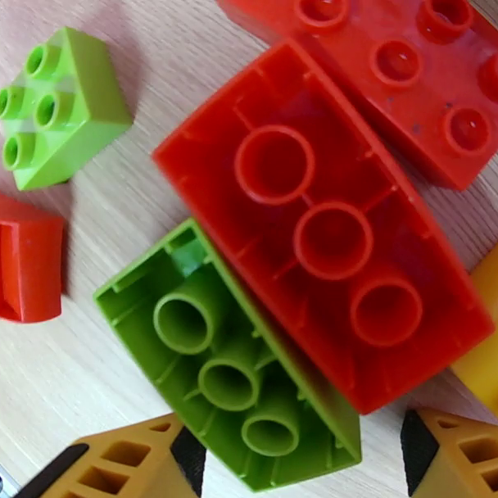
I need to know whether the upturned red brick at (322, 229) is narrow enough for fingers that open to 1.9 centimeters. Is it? No
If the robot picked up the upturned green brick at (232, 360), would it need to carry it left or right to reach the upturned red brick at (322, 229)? Right
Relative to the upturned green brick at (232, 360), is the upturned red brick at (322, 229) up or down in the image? Up
